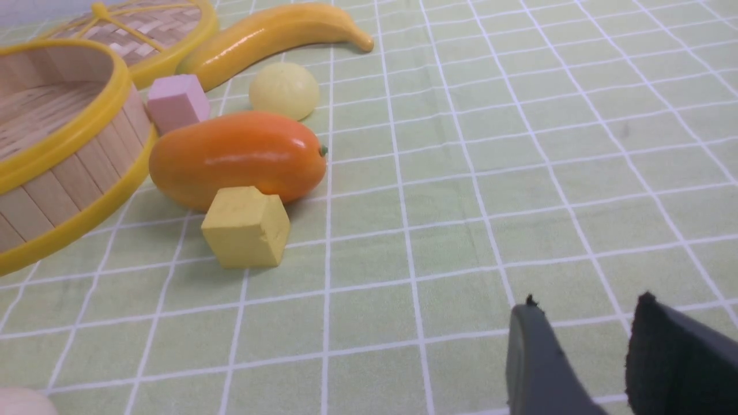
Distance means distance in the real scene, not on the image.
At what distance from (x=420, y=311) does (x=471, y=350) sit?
3.2 cm

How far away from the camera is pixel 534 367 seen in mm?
89

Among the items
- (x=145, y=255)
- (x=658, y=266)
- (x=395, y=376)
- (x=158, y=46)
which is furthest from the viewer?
(x=158, y=46)

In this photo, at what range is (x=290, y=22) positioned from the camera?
0.468 meters

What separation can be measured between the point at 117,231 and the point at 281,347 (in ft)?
0.510

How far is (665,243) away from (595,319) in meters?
0.061

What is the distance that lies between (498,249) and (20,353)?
0.842ft

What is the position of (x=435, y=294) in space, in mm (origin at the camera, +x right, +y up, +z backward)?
(27, -38, -259)

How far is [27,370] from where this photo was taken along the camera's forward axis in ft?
0.871

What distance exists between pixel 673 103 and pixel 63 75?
0.457 metres

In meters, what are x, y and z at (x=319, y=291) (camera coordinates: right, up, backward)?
(-0.031, -0.039, -0.272)

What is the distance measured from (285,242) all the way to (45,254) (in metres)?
0.156

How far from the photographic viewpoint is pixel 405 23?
0.493 m

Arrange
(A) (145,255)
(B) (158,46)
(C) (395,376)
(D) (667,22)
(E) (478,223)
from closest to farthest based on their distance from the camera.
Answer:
(C) (395,376), (E) (478,223), (A) (145,255), (D) (667,22), (B) (158,46)

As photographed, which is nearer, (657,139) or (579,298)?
(579,298)

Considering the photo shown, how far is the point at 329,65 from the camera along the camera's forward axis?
0.456 meters

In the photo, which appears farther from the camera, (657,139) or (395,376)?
(657,139)

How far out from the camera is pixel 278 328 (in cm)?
25.9

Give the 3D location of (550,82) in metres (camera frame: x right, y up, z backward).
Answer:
(0.124, 0.098, -0.381)

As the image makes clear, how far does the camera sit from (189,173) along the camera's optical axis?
0.303m

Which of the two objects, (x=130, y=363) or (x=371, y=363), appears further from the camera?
(x=130, y=363)

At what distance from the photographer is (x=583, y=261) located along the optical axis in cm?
26.1

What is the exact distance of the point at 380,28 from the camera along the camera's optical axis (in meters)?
0.496
